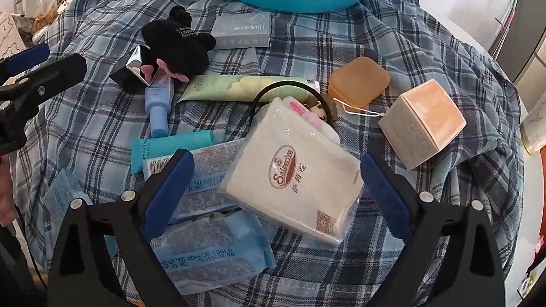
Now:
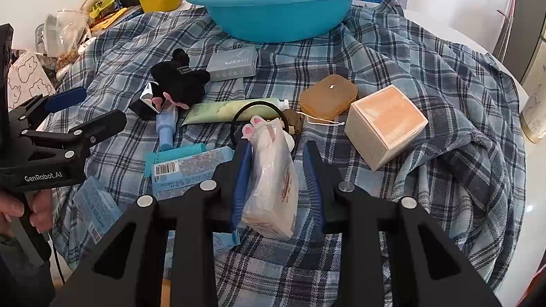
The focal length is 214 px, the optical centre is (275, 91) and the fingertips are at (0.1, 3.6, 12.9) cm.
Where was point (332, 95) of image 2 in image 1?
[365, 81]
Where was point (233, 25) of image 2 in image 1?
out of view
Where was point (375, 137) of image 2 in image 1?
[424, 135]
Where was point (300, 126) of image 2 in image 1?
[335, 115]
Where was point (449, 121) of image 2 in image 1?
[478, 124]
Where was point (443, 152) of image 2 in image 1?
[474, 155]
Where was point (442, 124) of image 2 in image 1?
[472, 126]
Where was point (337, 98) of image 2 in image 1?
[370, 85]
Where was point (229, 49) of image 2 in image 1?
[236, 13]
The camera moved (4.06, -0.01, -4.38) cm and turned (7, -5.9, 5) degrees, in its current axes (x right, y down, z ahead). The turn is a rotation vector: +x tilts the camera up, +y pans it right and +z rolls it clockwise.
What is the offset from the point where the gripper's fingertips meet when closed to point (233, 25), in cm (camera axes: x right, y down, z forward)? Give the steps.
In image 1: out of view, so can't triangulate
Depth by eye: about 31.1 cm
Right of the camera: about -6.4 cm
Down from the camera: about -10.2 cm
Offset = (right, down, depth) - fingertips = (-6.4, -10.2, 31.1) - (0.1, 3.6, 12.9) = (-6.5, -13.8, 18.2) cm
Between the fingers? no
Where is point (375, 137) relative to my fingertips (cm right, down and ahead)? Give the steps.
In image 1: (424, 135)
Lens distortion: too large to triangulate
Depth by eye: about 14.5 cm
Right of the camera: about 7.5 cm
Down from the camera: about 3.4 cm
Offset = (right, down, depth) - fingertips = (7.5, 3.4, 14.5) - (0.1, 3.6, 12.9) = (7.4, -0.2, 1.6) cm
Between the fingers? no
